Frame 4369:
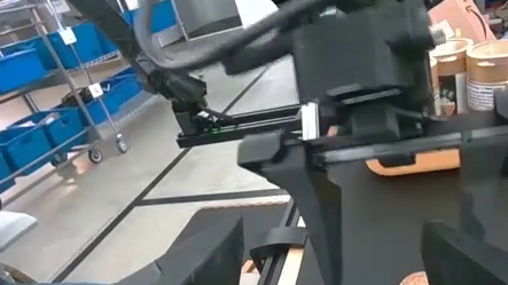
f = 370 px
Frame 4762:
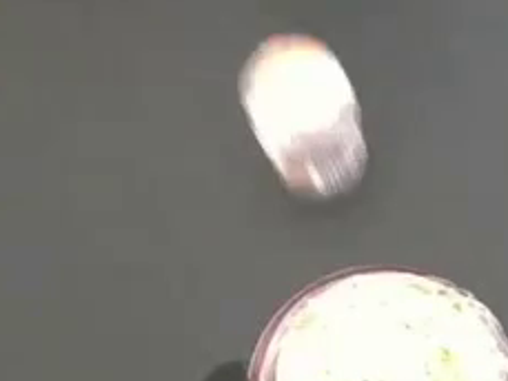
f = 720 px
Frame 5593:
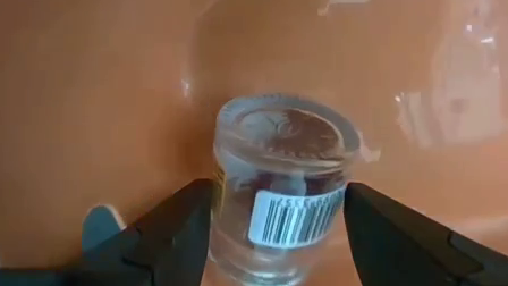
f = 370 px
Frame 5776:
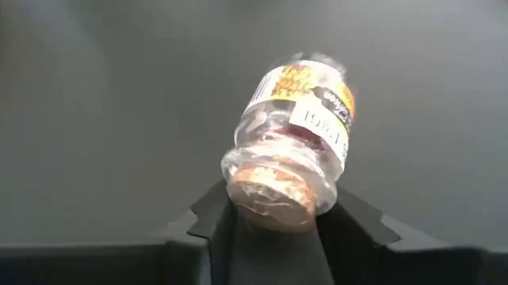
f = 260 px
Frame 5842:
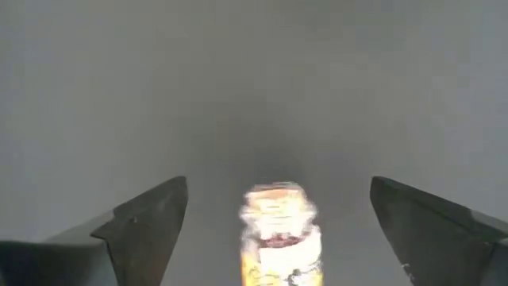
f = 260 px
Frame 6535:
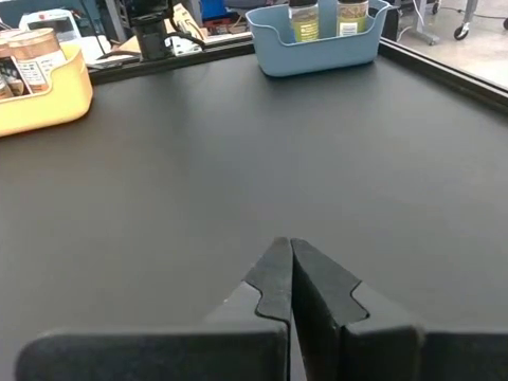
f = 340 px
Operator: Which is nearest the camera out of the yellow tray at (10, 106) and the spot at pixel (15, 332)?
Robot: The spot at pixel (15, 332)
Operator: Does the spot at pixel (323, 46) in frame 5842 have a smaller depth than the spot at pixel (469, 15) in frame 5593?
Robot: No
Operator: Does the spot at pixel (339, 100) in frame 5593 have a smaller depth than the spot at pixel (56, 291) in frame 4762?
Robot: Yes
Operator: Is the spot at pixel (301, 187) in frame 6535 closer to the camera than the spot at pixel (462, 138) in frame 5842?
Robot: No
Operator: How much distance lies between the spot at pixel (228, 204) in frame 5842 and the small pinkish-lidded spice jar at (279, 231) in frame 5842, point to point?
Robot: 0.05 metres
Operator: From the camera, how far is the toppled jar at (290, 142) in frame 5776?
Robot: 0.09 metres
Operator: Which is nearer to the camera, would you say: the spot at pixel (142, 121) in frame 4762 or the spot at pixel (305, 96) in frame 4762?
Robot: The spot at pixel (305, 96) in frame 4762
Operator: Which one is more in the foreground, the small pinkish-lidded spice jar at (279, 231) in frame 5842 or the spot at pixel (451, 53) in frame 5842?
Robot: The small pinkish-lidded spice jar at (279, 231) in frame 5842
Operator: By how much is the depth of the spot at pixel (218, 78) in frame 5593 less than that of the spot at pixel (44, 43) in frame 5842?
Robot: 0.03 metres
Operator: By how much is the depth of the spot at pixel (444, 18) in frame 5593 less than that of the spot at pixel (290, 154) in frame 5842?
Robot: 0.04 metres
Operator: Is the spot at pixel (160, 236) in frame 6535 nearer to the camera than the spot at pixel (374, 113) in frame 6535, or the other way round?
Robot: The spot at pixel (160, 236) in frame 6535
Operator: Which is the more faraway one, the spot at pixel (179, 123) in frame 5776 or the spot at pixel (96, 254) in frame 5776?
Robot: The spot at pixel (179, 123) in frame 5776
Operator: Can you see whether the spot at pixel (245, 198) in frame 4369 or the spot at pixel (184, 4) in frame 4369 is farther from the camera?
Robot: The spot at pixel (184, 4) in frame 4369
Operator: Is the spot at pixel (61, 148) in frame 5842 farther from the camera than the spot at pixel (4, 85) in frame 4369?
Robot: No
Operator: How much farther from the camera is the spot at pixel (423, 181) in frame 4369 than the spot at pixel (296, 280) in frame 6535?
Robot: 0.29 metres
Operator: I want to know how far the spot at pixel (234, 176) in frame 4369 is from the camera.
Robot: 2.35 metres
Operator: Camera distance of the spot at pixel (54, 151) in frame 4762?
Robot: 0.35 metres
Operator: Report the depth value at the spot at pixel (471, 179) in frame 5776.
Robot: 0.13 metres
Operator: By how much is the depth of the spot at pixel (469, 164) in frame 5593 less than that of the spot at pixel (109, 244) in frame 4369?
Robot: 1.97 metres
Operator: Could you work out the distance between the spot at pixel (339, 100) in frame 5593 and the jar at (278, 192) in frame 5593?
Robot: 0.05 metres
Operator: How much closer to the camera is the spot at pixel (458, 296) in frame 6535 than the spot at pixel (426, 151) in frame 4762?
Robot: 0.10 metres
